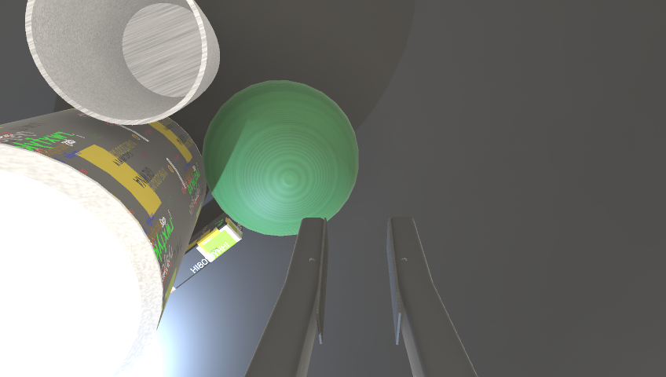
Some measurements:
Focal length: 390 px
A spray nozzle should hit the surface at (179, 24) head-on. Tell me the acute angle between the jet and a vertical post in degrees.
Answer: 0°.
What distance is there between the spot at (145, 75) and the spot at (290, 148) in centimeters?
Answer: 8.8 cm.
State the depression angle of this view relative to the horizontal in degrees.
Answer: 69°.
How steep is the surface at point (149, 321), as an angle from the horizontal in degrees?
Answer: 45°.
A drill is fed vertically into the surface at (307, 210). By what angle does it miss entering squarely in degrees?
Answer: 25°.
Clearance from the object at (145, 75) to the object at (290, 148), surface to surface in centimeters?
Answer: 0.9 cm.
